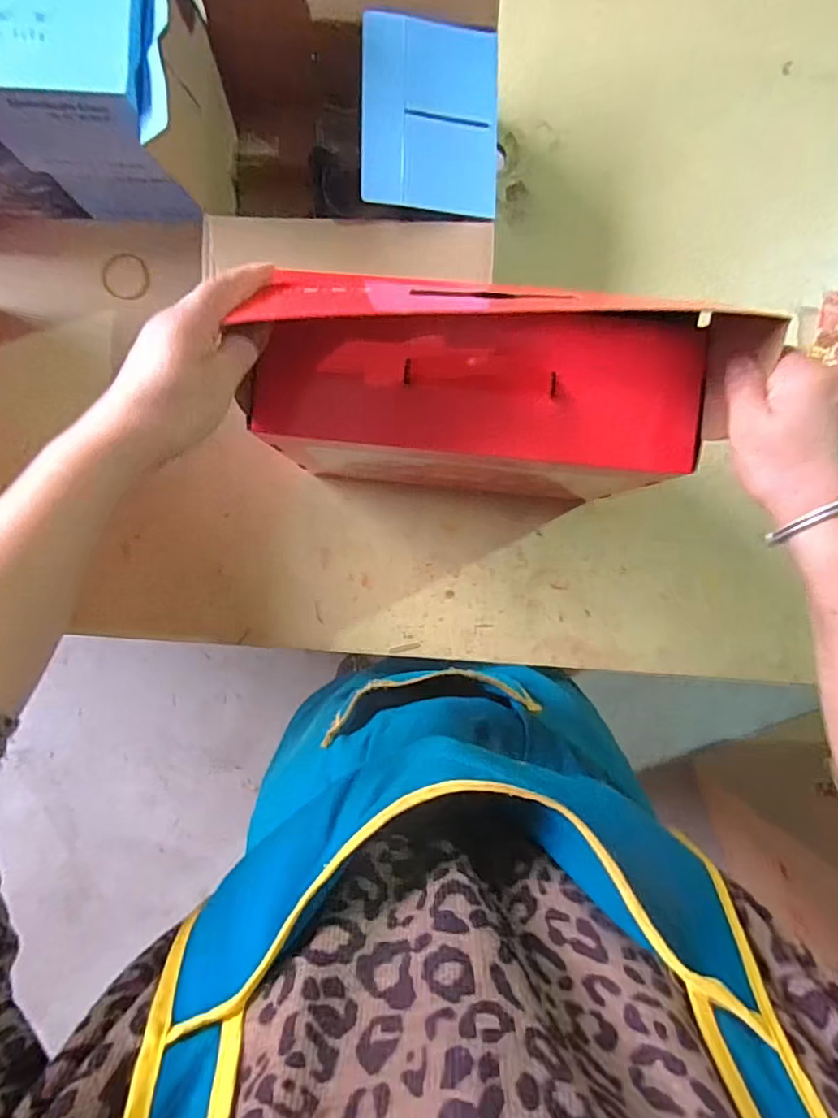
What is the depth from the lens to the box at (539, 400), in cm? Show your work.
Edges: (232, 313), (771, 364)
Real span across the view: about 39.7 cm
Apparent span = sqrt((771 - 232)^2 + (364 - 313)^2) = 541 px
Focal length: about 580 px
Depth = focal length * real span / apparent span = 580 * 39.7 / 541 = 42.6 cm
